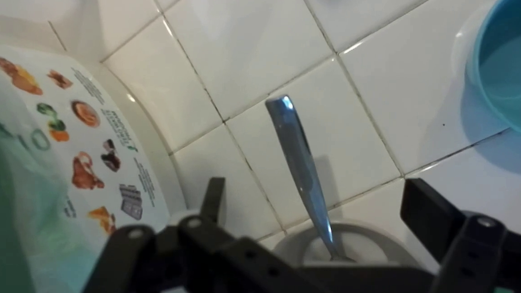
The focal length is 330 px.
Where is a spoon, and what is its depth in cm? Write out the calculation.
Location: (295, 153)
Opposite edges: (295, 186), (318, 177)
Apparent size = sqrt((318 - 295)**2 + (186 - 177)**2) = 25 px
Actual size ~ 1.5 cm
Depth = focal length * actual size / apparent size = 330 * 1.5 / 25 = 19.8 cm
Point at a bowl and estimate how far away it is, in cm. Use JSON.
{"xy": [290, 244], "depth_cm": 30.1}
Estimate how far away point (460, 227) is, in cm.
11.6
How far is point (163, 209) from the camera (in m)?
0.269
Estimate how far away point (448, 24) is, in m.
0.238
